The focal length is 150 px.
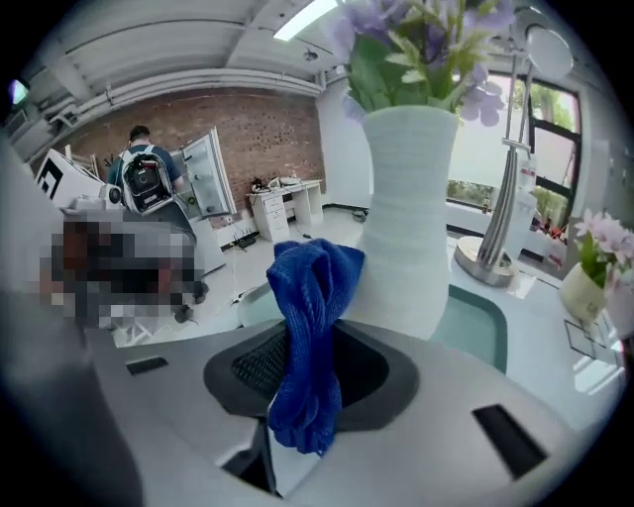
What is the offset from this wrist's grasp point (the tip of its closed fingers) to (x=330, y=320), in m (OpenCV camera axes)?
(0.016, -0.008, -0.017)

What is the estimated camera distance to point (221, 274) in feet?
5.657

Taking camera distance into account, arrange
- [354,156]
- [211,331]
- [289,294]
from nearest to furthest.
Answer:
[289,294]
[211,331]
[354,156]

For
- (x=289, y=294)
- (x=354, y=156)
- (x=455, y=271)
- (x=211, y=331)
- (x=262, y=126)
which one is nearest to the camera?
(x=289, y=294)

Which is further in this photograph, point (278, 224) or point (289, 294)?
point (278, 224)

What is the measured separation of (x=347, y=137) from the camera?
8.002ft

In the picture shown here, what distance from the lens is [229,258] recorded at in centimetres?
202.7

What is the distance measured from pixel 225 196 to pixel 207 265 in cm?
101.5

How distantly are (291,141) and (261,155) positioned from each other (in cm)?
72.0

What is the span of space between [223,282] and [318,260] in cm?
189.8

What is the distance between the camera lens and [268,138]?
216.8 centimetres

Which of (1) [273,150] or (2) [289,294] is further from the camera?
(1) [273,150]

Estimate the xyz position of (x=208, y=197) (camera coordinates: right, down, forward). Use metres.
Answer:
(-1.073, -0.522, 1.268)

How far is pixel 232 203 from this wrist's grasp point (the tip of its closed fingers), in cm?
154.0

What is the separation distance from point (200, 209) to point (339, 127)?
2805 millimetres

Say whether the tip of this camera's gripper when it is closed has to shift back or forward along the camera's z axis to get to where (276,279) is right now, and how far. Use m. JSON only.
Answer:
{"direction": "back", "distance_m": 0.024}

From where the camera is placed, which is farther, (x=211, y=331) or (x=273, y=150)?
(x=273, y=150)

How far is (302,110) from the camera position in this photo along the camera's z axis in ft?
7.641

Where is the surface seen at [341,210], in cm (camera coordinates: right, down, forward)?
(55.2, -85.6, 317.8)

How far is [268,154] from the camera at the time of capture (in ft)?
7.505

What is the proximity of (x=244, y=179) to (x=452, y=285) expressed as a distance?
2678 mm

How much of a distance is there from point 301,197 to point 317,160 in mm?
1153

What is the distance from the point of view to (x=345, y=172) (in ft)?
9.358

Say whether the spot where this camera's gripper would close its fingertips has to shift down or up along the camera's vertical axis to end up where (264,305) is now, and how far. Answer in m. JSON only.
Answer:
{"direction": "down", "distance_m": 0.035}

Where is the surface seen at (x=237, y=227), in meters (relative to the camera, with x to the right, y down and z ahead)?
(-1.318, -0.376, 2.332)

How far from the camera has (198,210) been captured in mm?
1582

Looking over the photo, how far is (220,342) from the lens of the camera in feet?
0.203
